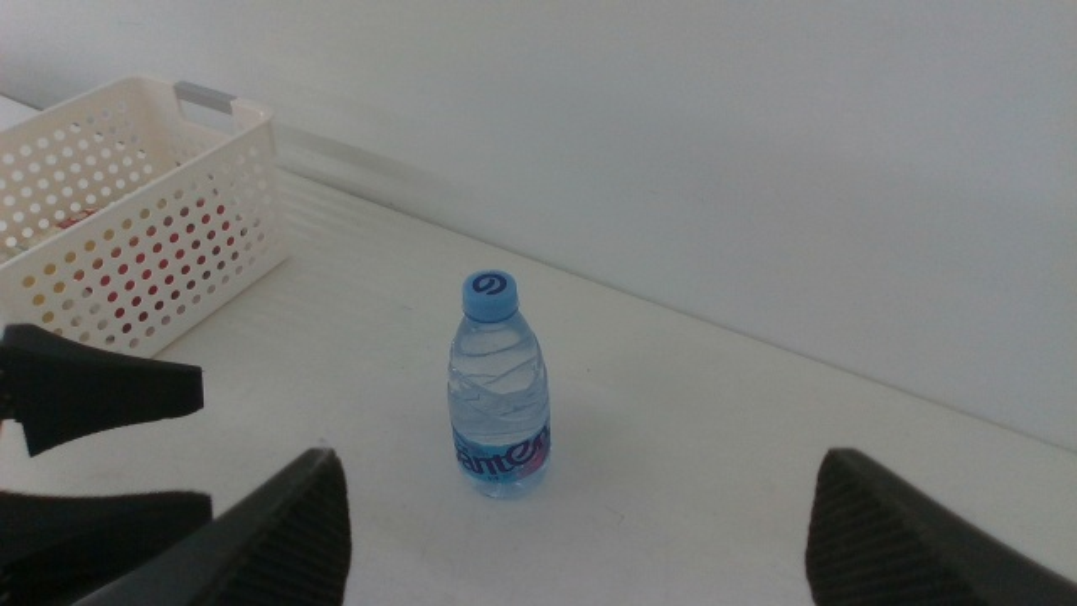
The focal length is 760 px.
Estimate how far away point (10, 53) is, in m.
1.045
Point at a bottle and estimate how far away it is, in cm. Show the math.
Position in the image: (498, 393)
Endpoints: (447, 388), (546, 381)
Size in the image = sqrt((546 - 447)^2 + (388 - 381)^2) = 99 px
Real size ≈ 6.1 cm
Distance from the camera = focal length * real size / size in the image = 760 * 6.1 / 99 = 46.8 cm
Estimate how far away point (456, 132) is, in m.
0.687
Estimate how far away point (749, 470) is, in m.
0.544
